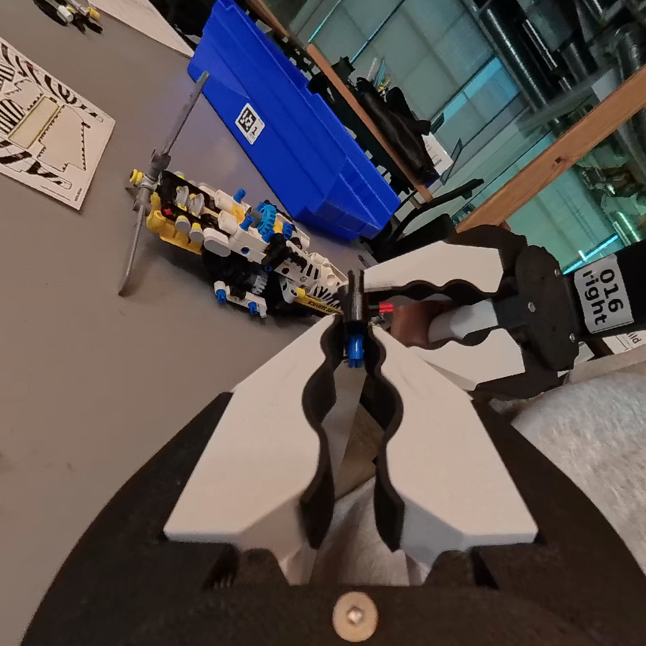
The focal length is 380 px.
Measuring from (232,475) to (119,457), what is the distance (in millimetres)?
103

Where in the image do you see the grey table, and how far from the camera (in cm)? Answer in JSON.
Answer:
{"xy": [57, 347], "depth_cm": 16.9}

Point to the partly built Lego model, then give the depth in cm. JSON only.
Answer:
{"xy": [242, 240], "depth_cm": 25.0}

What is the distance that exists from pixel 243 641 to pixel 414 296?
15.2 cm

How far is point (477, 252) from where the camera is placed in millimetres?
192

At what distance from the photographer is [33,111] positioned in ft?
0.87

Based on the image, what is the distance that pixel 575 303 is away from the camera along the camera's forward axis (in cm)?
21.8

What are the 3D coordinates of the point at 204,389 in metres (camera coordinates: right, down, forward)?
(-0.061, 0.037, 0.208)

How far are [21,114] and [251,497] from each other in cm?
28.8

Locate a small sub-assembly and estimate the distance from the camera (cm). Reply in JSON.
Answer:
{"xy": [61, 3], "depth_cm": 40.2}

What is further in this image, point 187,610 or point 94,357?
point 94,357

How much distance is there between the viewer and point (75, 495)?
0.14 meters

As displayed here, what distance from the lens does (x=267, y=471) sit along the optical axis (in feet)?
0.24

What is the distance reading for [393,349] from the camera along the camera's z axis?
0.11 metres

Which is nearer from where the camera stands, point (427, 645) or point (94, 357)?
point (427, 645)

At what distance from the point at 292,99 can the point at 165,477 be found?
499 millimetres

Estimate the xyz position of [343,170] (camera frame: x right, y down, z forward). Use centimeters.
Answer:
(4.2, -25.3, 67.0)

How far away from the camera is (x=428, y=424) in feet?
0.27

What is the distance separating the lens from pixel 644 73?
222.1 centimetres

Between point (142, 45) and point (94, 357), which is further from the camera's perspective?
point (142, 45)

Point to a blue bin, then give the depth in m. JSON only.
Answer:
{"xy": [291, 127], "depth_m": 0.487}
